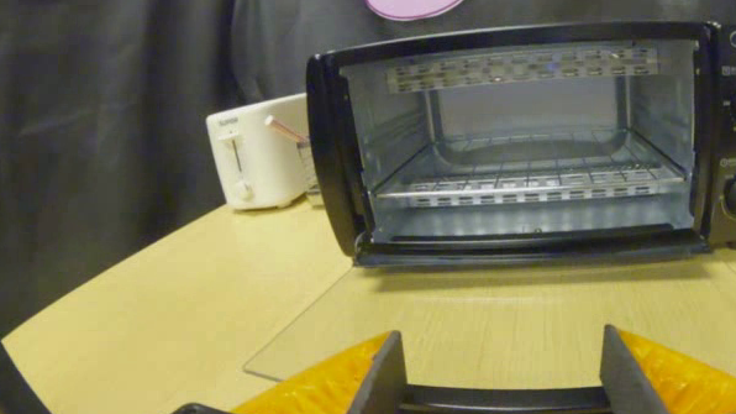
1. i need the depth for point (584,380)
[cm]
18 cm.
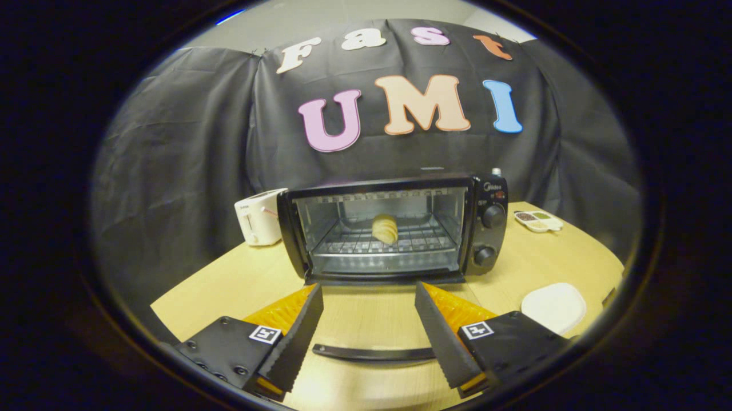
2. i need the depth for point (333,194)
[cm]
26 cm.
